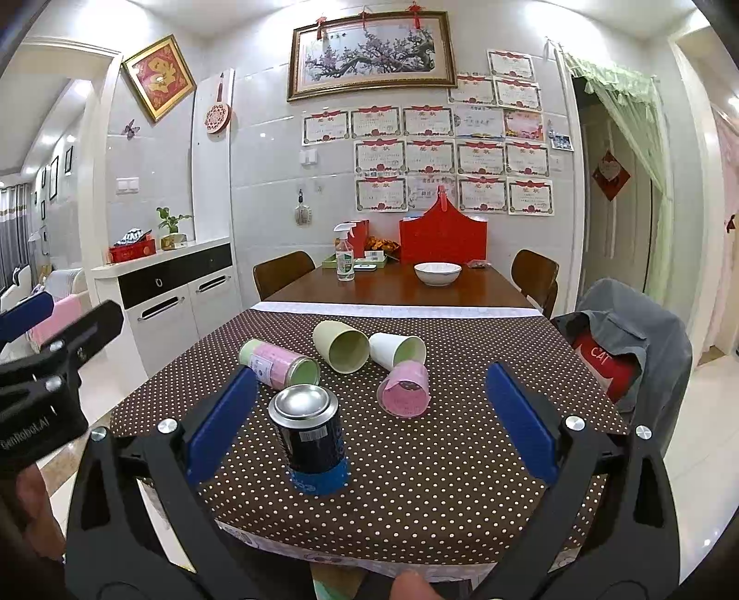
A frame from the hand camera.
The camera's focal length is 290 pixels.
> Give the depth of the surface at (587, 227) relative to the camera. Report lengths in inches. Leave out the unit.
76.6
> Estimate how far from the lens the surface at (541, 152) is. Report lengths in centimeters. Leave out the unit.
126.5
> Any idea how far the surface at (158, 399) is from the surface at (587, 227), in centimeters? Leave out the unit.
286.8
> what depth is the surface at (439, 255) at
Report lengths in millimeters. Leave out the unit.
1330
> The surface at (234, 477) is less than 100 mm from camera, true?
No
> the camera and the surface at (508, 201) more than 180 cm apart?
No
